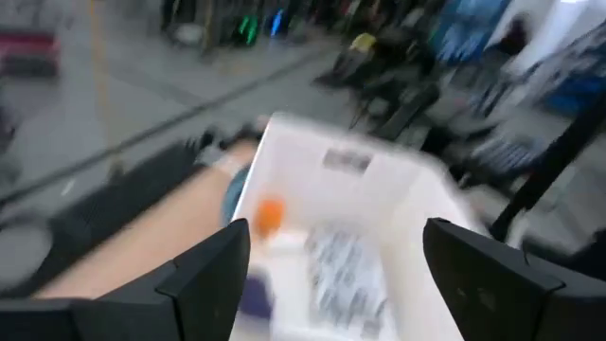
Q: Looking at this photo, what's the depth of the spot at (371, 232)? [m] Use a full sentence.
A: The depth of the spot at (371, 232) is 0.600 metres.
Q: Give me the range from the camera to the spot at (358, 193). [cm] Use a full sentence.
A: Seen from the camera, the spot at (358, 193) lies at a depth of 56.1 centimetres.
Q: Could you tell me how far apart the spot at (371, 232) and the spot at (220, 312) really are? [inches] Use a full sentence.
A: The distance of the spot at (371, 232) from the spot at (220, 312) is about 21.5 inches.
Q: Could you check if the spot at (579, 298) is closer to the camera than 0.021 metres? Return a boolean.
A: False
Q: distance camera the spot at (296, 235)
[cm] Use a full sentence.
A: The estimated depth of the spot at (296, 235) from the camera is 59.4 centimetres.
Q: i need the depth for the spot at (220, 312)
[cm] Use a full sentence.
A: Along the camera's viewing axis, the spot at (220, 312) is 8.0 centimetres out.
